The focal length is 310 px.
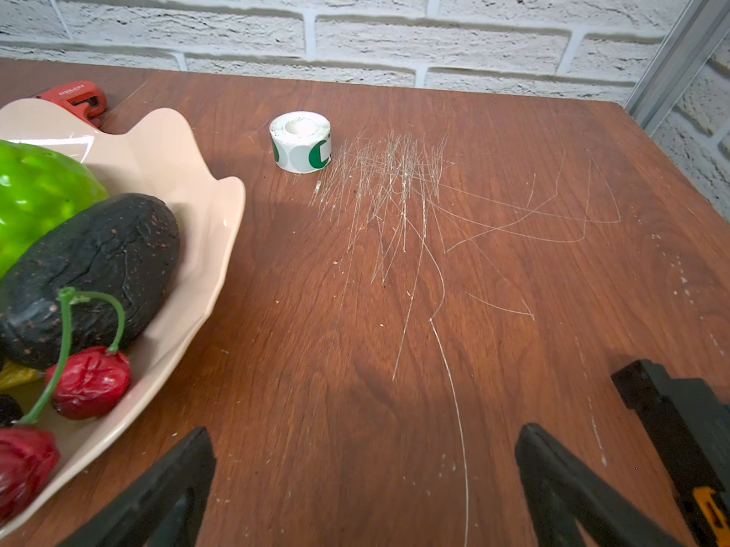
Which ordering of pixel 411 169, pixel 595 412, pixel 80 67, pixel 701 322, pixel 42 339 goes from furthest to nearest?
pixel 80 67 > pixel 411 169 > pixel 701 322 > pixel 595 412 > pixel 42 339

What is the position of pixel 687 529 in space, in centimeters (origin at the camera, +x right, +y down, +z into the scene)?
(14.4, 10.7, 13.9)

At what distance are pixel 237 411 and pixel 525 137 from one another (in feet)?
1.184

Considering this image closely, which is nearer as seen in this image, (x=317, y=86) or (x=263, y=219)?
(x=263, y=219)

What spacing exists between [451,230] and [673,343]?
155mm

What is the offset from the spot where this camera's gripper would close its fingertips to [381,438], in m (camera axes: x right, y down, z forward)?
(0.009, 0.029, 0.061)

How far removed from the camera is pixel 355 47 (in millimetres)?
380

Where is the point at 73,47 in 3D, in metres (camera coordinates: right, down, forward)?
(-0.387, -0.283, 0.401)

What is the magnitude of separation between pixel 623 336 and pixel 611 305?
22mm

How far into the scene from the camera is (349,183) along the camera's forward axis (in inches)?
10.76

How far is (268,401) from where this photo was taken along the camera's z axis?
0.164 m

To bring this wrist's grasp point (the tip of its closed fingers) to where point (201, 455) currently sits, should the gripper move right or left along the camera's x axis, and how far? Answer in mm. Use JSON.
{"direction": "left", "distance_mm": 46}

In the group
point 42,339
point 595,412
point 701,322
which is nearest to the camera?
point 42,339

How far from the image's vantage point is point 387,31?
36.6cm

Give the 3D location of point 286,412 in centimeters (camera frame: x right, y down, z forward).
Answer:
(-4.1, 6.8, 16.1)

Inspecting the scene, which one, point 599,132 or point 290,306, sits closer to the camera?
point 290,306

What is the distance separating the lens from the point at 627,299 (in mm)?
212

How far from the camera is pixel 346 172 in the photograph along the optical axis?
28.3cm

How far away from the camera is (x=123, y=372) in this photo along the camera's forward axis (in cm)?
13.1

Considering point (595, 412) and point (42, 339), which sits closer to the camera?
point (42, 339)

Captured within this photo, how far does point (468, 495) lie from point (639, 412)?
0.347 ft

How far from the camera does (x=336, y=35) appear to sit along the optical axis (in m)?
0.372

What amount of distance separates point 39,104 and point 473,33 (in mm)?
417

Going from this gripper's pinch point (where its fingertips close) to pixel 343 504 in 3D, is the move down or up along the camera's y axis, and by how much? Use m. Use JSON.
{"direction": "down", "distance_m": 0.049}

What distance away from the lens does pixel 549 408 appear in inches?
6.61

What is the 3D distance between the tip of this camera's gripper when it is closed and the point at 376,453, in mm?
67

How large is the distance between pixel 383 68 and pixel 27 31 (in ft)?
1.524
